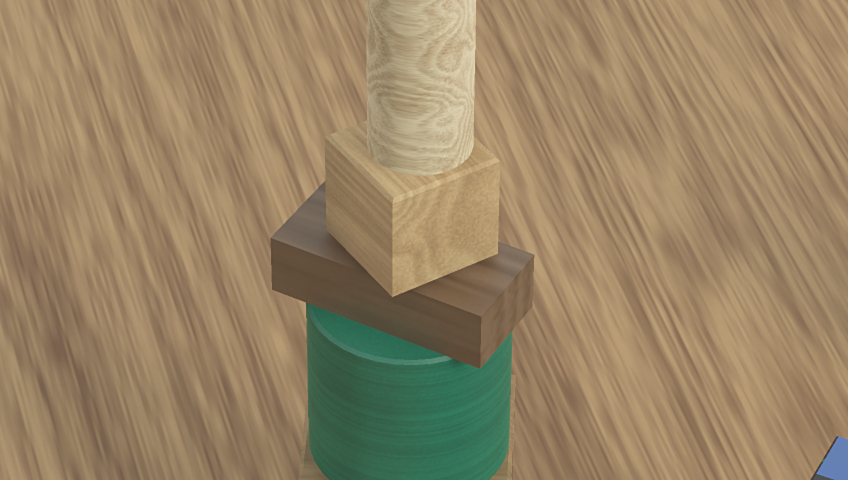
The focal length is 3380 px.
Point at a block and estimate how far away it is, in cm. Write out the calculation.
Pixel: (410, 212)
Edge pixels: (326, 208), (498, 208)
Span in pixels = 498 - 326 = 172 px
Physical span ≈ 4.8 cm
Distance from the camera = focal length × physical span / span in pixels = 3380 × 4.8 / 172 = 94.3 cm
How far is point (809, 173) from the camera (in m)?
1.161
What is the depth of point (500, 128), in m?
1.179
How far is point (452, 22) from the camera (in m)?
0.860
